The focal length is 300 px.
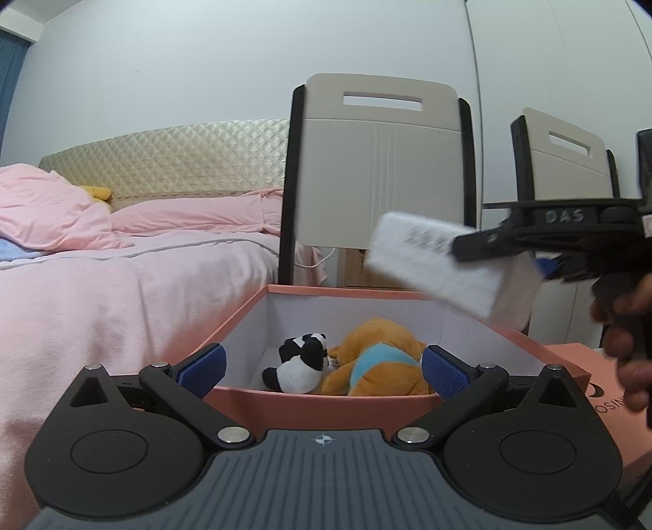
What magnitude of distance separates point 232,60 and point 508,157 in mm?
1434

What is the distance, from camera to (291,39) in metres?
1.247

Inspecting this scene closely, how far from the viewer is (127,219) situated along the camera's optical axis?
0.874 m

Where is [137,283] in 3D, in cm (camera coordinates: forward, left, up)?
(23.6, 16.5, -0.8)

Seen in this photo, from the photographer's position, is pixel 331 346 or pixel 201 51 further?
pixel 201 51

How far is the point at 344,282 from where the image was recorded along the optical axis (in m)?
0.989

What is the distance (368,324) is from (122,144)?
155.7 cm

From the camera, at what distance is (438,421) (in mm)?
65

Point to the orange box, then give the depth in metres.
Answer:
[318, 404], 0.154 metres

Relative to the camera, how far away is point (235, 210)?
36.75 inches

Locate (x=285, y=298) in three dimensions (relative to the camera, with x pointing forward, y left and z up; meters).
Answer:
(0.495, 0.062, -0.038)

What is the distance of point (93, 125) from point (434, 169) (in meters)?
1.924

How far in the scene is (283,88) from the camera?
1286 mm

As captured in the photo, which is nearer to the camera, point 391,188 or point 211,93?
point 391,188

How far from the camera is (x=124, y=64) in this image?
1.255m

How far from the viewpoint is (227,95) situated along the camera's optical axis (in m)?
1.289

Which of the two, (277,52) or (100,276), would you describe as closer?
(100,276)

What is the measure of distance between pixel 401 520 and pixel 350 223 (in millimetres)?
504
